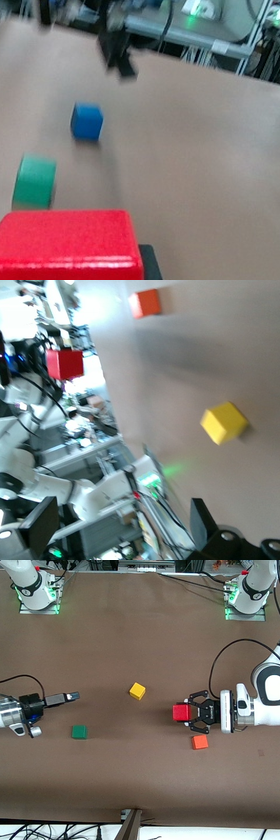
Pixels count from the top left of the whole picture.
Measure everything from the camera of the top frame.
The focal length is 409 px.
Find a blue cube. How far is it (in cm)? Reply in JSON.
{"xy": [85, 120], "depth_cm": 76.3}
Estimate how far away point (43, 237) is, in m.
0.13
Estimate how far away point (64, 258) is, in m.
0.12
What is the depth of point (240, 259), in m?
0.57
